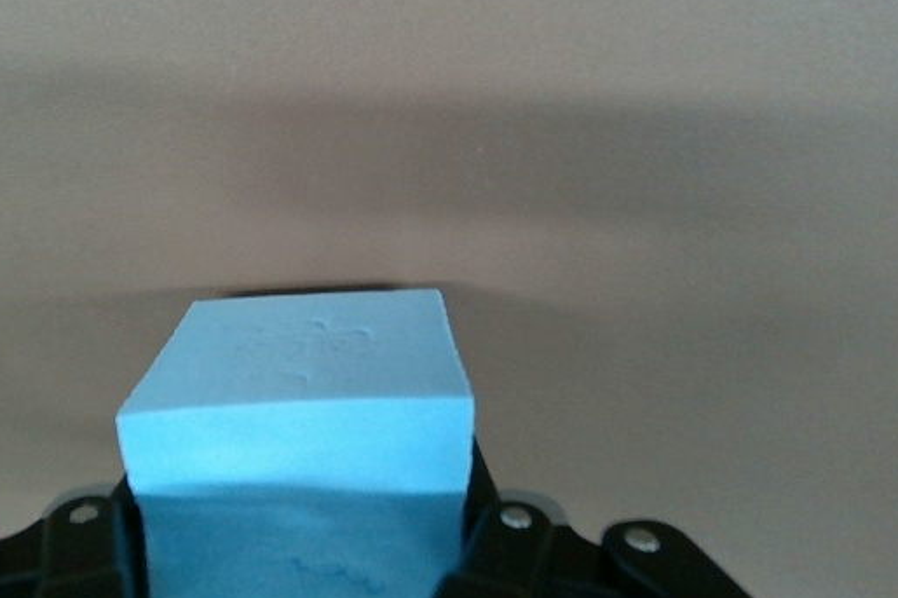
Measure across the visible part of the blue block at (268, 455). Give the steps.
Actual size ≈ 6.0 cm
Endpoints: (124, 455), (469, 455)
Size in the image = 469 - 124 = 345 px
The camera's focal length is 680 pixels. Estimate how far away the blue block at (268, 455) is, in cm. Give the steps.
Depth = focal length × actual size / size in the image = 680 × 6.0 / 345 = 11.8 cm
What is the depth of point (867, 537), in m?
0.20
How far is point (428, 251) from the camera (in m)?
0.17
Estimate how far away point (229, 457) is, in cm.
11.6
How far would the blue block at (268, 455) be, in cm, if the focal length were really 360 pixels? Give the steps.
Depth = focal length × actual size / size in the image = 360 × 6.0 / 345 = 6.3 cm
